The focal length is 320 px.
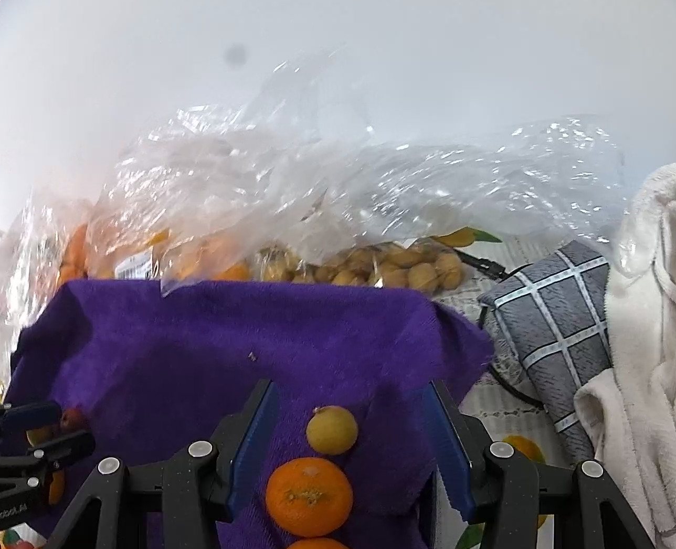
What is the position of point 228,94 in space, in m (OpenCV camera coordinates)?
(-0.096, -0.158, 0.240)

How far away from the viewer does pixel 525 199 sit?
0.154 meters

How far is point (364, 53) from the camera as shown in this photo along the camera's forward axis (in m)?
0.213

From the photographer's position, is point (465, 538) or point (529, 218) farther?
point (529, 218)

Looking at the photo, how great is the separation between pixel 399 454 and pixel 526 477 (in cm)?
8.9

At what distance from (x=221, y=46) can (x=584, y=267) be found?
33.0cm

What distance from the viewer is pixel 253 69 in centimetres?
22.6

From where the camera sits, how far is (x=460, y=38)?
0.633 feet

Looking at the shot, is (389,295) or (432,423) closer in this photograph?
(432,423)

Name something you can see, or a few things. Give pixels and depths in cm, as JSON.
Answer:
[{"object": "oranges", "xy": [308, 496], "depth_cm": 11.5}, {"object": "grey checked cloth", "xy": [554, 335], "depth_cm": 16.0}, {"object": "yellow-green fruit", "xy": [331, 429], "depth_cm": 14.5}]

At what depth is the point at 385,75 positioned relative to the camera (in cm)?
22.3

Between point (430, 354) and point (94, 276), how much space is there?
0.292 m

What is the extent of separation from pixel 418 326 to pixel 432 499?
3.77 inches

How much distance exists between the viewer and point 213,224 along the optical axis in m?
0.232

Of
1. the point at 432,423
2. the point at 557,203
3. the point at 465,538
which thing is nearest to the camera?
the point at 432,423

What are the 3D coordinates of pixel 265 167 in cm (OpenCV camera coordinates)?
(-5.4, -8.0, 22.6)

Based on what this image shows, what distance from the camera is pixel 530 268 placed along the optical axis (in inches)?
7.70

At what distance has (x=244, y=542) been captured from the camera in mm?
119
